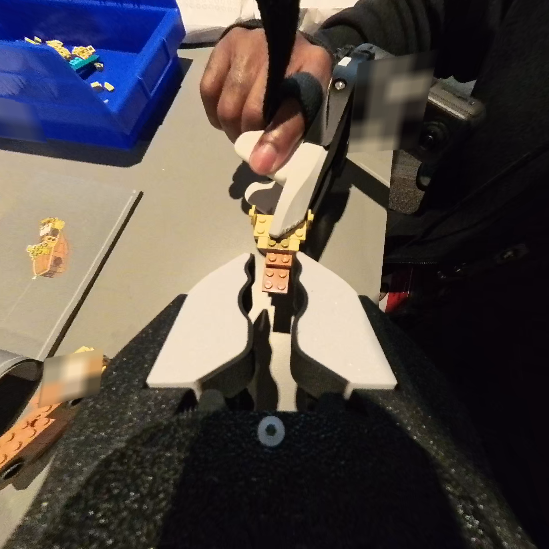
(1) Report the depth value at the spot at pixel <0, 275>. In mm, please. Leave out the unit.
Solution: 217
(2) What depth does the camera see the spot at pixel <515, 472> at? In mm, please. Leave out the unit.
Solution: 149
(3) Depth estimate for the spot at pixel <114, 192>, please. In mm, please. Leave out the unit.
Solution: 254
